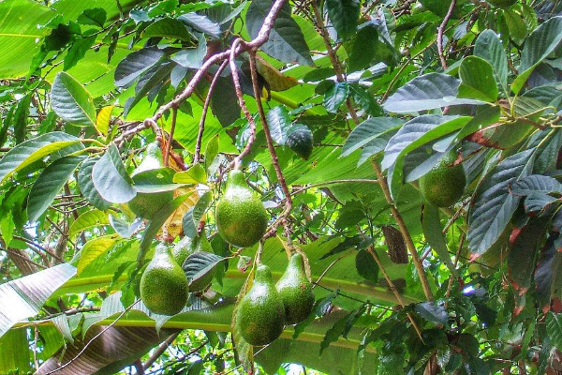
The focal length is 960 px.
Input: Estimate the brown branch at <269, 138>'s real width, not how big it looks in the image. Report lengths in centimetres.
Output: 0.9 cm
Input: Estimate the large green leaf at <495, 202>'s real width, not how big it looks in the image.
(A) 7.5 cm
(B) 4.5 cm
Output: (A) 7.5 cm
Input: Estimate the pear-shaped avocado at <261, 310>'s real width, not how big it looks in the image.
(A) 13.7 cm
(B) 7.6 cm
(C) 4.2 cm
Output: (B) 7.6 cm
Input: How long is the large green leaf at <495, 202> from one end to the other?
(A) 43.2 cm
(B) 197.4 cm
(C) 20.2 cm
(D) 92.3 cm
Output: (C) 20.2 cm
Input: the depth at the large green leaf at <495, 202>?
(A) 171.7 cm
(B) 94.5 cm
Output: (A) 171.7 cm
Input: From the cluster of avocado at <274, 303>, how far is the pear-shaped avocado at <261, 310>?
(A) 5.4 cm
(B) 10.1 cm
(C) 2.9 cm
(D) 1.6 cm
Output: (C) 2.9 cm
